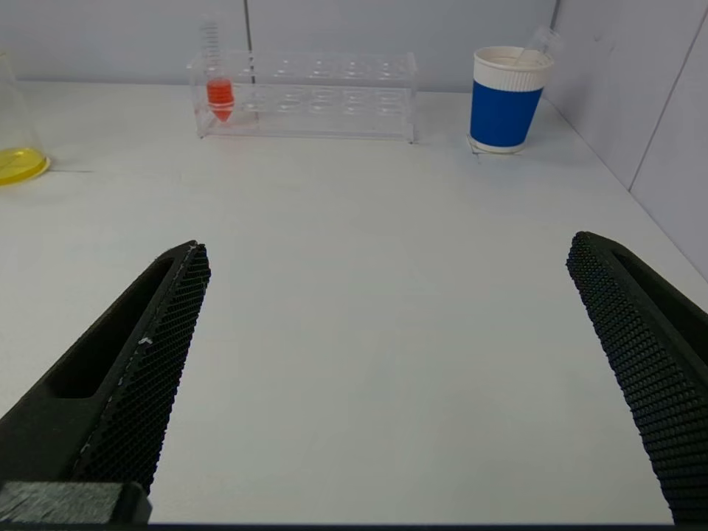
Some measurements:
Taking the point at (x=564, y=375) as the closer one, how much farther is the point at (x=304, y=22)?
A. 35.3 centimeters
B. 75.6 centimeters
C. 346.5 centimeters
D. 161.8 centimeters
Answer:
A
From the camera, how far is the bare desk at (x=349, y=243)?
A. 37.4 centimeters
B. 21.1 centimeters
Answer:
A
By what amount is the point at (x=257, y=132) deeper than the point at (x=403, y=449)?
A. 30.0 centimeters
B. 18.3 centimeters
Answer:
A
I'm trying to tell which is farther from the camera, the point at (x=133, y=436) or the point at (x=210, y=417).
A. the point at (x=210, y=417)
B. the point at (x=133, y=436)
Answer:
A
